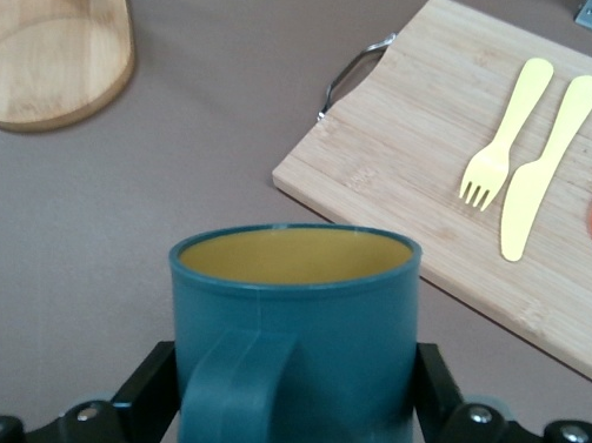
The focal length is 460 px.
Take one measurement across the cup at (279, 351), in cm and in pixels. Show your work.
Actual size ≈ 6.7 cm
Edge pixels: (175, 351), (414, 351)
Apparent size = 414 - 175 = 239 px
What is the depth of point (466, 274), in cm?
27.3
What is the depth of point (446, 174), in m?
0.309
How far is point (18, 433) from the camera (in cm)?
10.1
